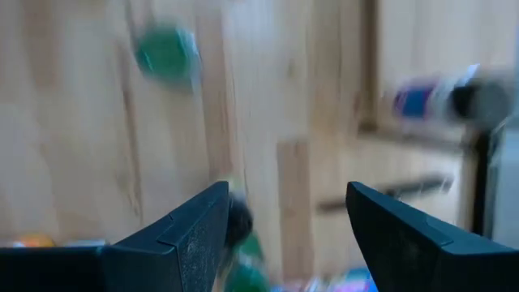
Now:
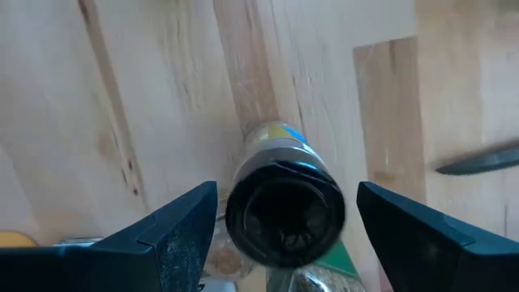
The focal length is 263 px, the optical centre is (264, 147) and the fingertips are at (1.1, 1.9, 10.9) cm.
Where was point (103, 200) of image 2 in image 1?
[111, 215]
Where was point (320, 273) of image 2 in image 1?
[248, 254]
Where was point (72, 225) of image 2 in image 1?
[83, 230]
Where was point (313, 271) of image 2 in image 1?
[244, 252]
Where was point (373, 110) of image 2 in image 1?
[284, 176]
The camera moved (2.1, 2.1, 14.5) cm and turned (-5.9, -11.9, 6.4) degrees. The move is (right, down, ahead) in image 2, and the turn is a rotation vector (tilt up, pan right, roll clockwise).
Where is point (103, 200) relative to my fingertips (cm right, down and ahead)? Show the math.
In image 1: (111, 215)
Lens distortion: small
Without the rotation = (111, 215) rotated by (5.9, 11.9, -6.4) degrees = (185, 194)
Parallax in x = 185 − 103 = 82 px
Pixels from centre = 185 − 264 = -79 px
Depth = (focal length × move right − pixels from centre × move ahead) / parallax = (263 × 2.1 − (-79) × 14.5) / 82 = (552.3 − (-1145.5)) / 82 = 1697.8 / 82 = 20.7 cm
Right of the camera ≈ -12.8 cm
Down from the camera ≈ 4.3 cm
Offset = (right, down, depth) − fingertips = (-12.8, 4.3, 20.7) − (1.1, 1.9, 10.9) = (-13.9, 2.4, 9.8) cm
Between the fingers? no
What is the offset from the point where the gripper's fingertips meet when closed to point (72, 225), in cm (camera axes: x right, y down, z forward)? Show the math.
In image 1: (83, 230)
Lens distortion: small
Without the rotation = (83, 230) rotated by (5.9, 11.9, -6.4) degrees = (165, 208)
Parallax in x = 165 − 72 = 93 px
Pixels from centre = 165 − 264 = -99 px
Depth = (focal length × move right − pixels from centre × move ahead) / parallax = (263 × 2.1 − (-99) × 14.5) / 93 = (552.3 − (-1435.5)) / 93 = 1987.8 / 93 = 21.4 cm
Right of the camera ≈ -15.8 cm
Down from the camera ≈ 6.5 cm
Offset = (right, down, depth) − fingertips = (-15.8, 6.5, 21.4) − (1.1, 1.9, 10.9) = (-16.9, 4.6, 10.5) cm
Between the fingers? no
